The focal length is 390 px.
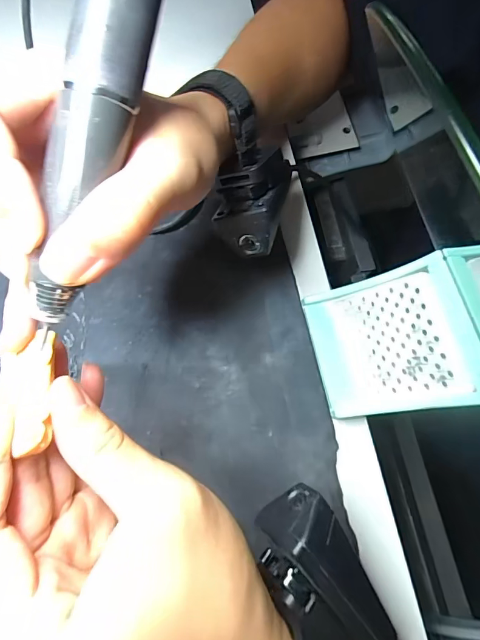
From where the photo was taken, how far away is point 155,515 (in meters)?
0.142

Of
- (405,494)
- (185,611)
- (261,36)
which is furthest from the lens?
(405,494)

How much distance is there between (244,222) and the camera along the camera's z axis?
20.0cm

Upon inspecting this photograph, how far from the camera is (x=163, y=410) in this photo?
0.254 meters

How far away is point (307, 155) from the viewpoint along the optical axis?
1.256ft

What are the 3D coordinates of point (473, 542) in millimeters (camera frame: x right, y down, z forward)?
(175, 163, 374)

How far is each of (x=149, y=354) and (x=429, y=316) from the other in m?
0.166

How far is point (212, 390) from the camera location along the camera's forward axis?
0.260m

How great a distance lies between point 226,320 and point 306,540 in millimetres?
123

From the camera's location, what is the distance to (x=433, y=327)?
23.3cm

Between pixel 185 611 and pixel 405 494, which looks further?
pixel 405 494

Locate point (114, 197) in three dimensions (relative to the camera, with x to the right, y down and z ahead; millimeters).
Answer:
(-38, -37, 107)

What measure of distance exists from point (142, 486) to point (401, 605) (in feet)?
0.595

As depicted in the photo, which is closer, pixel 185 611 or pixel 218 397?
pixel 185 611

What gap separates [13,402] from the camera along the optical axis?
0.133m

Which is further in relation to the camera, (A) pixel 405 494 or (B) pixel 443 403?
(A) pixel 405 494

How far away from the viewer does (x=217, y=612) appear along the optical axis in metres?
0.147

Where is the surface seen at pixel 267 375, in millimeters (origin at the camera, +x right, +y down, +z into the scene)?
(16, 31, 265)

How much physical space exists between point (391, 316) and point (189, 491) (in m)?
0.157

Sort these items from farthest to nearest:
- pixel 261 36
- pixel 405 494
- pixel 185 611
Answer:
pixel 405 494
pixel 261 36
pixel 185 611

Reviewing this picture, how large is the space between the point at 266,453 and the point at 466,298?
14.0 centimetres

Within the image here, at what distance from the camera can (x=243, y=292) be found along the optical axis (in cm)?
27.0

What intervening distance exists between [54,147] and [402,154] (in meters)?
0.362
